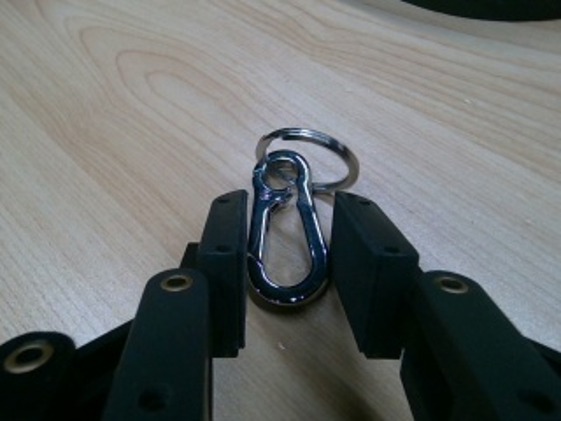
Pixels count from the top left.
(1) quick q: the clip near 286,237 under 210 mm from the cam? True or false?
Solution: True
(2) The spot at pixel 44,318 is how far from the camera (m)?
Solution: ~0.110 m
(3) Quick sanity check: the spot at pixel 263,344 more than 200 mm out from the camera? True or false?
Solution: False
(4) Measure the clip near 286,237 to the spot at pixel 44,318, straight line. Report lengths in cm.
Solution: ~7.7 cm
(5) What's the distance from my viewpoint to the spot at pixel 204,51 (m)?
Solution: ~0.157 m
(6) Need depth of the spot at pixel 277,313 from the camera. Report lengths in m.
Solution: ~0.104 m
